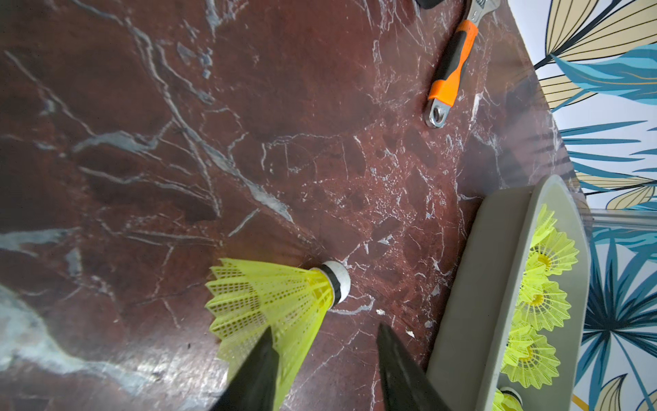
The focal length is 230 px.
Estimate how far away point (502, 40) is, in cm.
29.9
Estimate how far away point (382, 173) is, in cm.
19.1
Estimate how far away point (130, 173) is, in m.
0.105
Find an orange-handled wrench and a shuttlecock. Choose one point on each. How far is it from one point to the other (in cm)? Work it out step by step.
Orange-handled wrench: pixel (446, 82), depth ≈ 21.2 cm
Shuttlecock: pixel (535, 371), depth ≈ 28.0 cm
Gap in the image plane ≈ 33.0 cm
Depth gap = 28.0 − 21.2 = 6.8 cm
Distance = √(gap in the image plane² + depth gap²) = √(33.0² + 6.8²) = 33.7 cm
